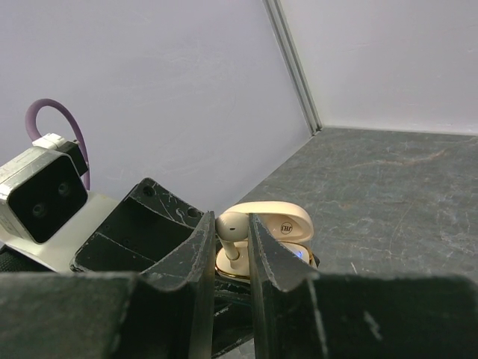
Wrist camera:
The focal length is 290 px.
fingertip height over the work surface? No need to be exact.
30 cm
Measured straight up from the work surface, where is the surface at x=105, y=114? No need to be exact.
33 cm
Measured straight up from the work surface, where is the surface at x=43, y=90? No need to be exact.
42 cm
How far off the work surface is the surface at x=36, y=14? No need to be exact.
53 cm
